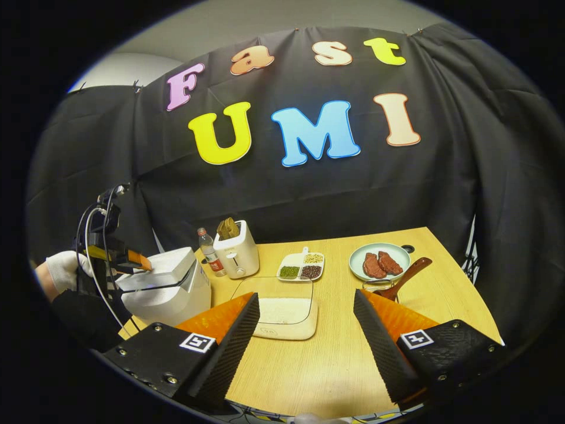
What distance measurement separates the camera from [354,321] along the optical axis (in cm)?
35.1

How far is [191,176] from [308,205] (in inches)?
23.58

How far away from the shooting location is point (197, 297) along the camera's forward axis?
0.428 m

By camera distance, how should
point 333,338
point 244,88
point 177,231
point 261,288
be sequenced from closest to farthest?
point 333,338
point 261,288
point 244,88
point 177,231

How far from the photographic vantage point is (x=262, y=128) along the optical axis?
75.3cm

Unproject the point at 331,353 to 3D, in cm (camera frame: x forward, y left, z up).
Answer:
(28.1, -9.1, -33.7)

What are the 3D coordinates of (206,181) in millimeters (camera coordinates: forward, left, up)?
(866, 375, 167)

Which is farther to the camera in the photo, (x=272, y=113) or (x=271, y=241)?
(x=271, y=241)

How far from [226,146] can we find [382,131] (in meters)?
0.695

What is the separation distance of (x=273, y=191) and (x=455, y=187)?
85.1 centimetres

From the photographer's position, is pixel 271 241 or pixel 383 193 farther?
pixel 271 241

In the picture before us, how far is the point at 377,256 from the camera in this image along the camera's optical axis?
1.805ft

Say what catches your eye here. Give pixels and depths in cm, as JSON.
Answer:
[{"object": "spoon", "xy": [409, 274], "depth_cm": 29.2}]

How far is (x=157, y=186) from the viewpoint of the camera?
909 millimetres

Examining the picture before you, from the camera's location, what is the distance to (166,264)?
0.439 m

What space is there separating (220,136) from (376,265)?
2.836 feet

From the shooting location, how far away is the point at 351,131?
2.277 feet

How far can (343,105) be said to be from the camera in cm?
66.5
